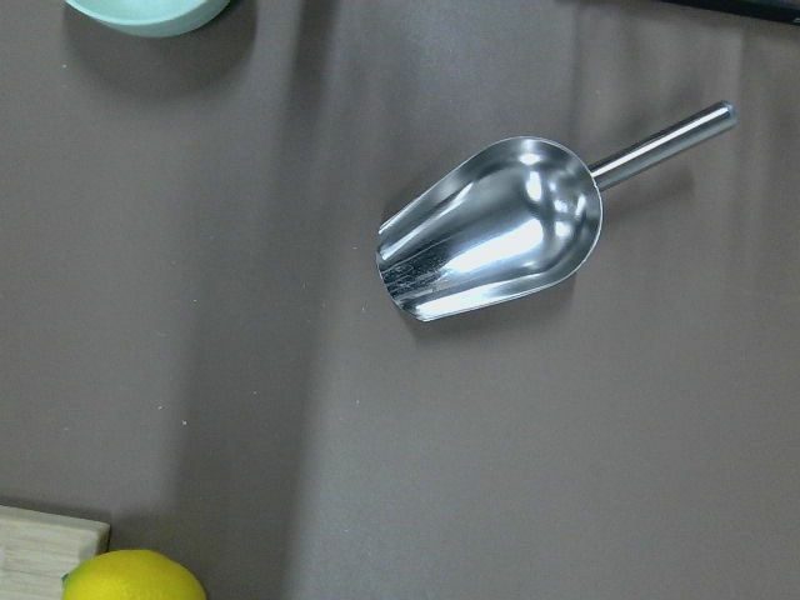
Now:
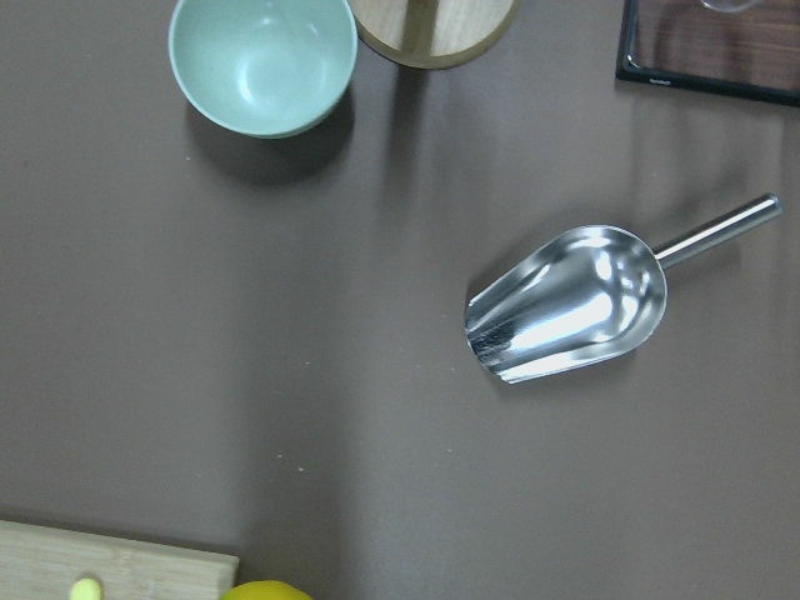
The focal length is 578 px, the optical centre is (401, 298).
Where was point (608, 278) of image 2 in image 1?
[539, 200]
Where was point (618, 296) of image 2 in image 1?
[549, 221]
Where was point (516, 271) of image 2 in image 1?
[435, 191]
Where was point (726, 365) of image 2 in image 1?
[678, 308]
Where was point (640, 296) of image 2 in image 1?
[574, 221]
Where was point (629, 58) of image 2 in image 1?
out of view
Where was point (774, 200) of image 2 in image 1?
[728, 108]
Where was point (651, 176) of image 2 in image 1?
[594, 93]
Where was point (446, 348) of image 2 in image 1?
[357, 284]
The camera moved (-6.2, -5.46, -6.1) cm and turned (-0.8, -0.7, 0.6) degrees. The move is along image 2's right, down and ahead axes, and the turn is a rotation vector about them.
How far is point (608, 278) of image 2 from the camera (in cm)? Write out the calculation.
Match in image 1: (539, 200)
Lens distortion: small
Without the rotation = (539, 200) rotated by (0.8, 0.7, -0.6) degrees = (546, 190)
Disparity in y = 190 - 278 = -88 px
Pixels from centre = 190 - 298 = -108 px
Depth = (focal length * move down - pixels from centre * move ahead) / disparity = (578 * (-5.46) - (-108) * (-6.1)) / (-88) = (-3155.88 - 658.8) / (-88) = -3814.68 / (-88) = 43.3 cm
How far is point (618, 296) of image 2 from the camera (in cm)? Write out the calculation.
Match in image 1: (549, 221)
Lens distortion: small
Without the rotation = (549, 221) rotated by (0.8, 0.7, -0.6) degrees = (556, 211)
Disparity in y = 211 - 296 = -85 px
Pixels from centre = 211 - 298 = -87 px
Depth = (focal length * move down - pixels from centre * move ahead) / disparity = (578 * (-5.46) - (-87) * (-6.1)) / (-85) = (-3155.88 - 530.7) / (-85) = -3686.58 / (-85) = 43.4 cm
